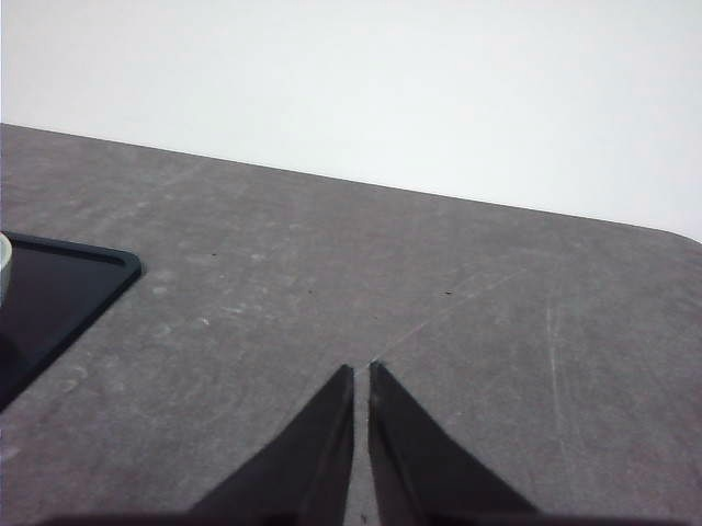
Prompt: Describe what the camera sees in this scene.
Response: A mottled dark grey surface with some pale scratches and marks fills most of the view, with a plain white background behind it. At the left edge is part of a flat black object with a raised rim, with a pale rounded item partly in view on it. Two dark, pointed gripper fingers reach up from the bottom.

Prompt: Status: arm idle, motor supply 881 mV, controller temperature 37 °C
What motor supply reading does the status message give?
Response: 881 mV

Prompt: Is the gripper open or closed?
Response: Nearly closed, with a narrow gap

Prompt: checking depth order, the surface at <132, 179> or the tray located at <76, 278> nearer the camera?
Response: The tray located at <76, 278>.

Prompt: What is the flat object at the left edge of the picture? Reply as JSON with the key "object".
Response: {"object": "black tray"}

